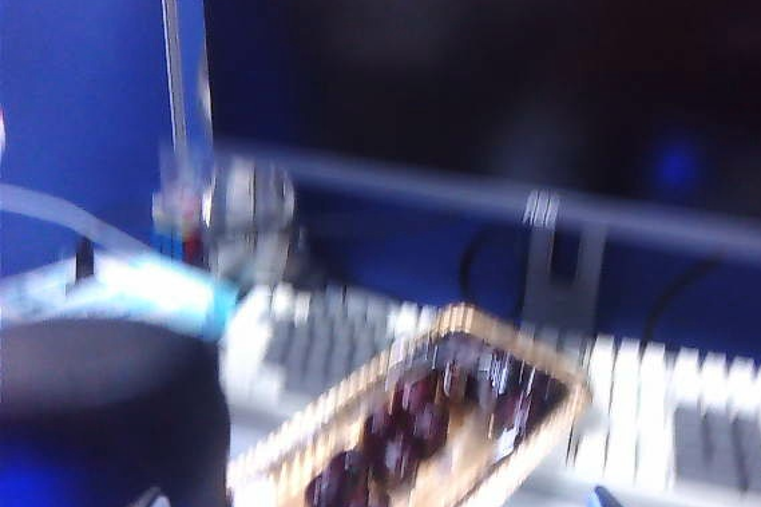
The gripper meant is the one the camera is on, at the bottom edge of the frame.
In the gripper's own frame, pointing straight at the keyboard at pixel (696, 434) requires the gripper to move down.
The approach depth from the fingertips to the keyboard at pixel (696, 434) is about 23 cm.
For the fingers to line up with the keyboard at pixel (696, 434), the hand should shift 18 cm to the right.
